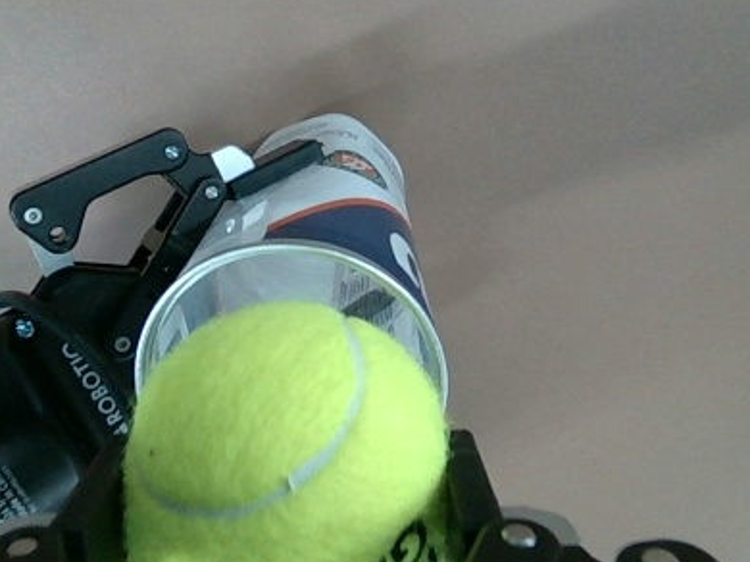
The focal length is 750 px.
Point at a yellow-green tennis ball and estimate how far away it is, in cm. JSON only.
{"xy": [287, 468], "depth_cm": 12.0}
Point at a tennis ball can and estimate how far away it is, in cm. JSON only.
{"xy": [316, 245], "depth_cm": 17.6}
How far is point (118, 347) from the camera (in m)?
0.225
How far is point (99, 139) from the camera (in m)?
0.390
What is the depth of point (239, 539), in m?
0.118
